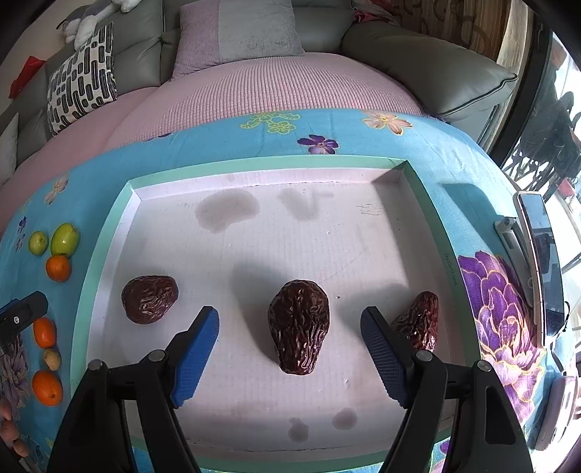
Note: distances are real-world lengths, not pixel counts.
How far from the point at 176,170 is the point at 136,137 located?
0.865 ft

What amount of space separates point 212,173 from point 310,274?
13.1cm

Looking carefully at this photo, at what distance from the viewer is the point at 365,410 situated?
0.358ft

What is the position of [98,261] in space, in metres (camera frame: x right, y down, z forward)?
(-0.169, 0.019, 0.149)

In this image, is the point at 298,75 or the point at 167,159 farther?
the point at 298,75

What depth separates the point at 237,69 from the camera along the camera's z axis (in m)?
0.450

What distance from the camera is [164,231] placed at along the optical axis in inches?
7.48

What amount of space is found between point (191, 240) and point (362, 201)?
15.5cm

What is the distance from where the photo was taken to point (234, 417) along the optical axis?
0.357 ft

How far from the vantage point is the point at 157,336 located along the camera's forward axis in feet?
0.450

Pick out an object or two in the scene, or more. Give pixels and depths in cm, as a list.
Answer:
- green-rimmed tray [102, 253]: 15.5 cm

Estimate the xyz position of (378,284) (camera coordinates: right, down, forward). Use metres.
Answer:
(0.065, 0.034, 0.157)

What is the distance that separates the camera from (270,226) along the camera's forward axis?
0.188 meters

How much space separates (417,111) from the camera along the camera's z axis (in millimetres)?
371

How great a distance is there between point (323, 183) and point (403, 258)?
0.101m

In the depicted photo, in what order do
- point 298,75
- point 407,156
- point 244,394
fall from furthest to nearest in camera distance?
point 298,75 → point 407,156 → point 244,394

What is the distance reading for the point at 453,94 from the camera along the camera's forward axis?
0.313 m

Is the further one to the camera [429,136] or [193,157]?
[429,136]
